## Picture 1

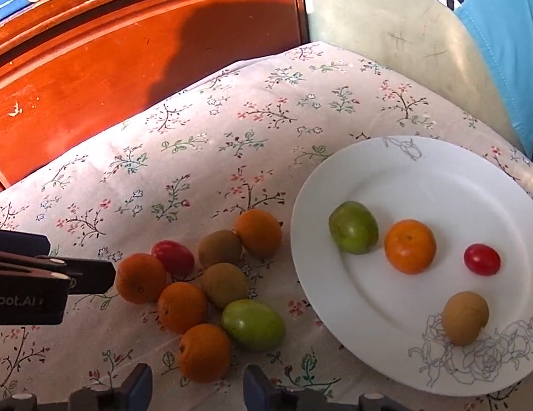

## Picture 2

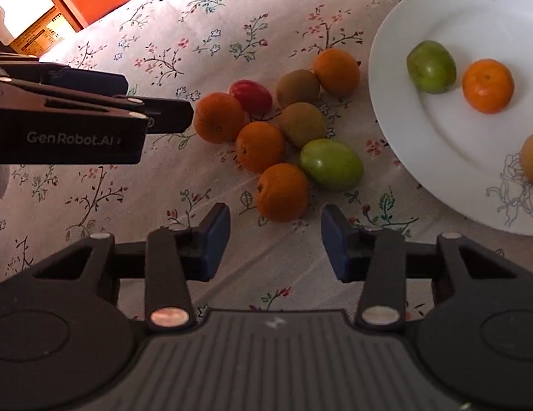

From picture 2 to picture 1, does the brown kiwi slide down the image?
Yes

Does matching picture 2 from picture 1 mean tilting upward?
No

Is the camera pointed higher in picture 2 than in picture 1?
No

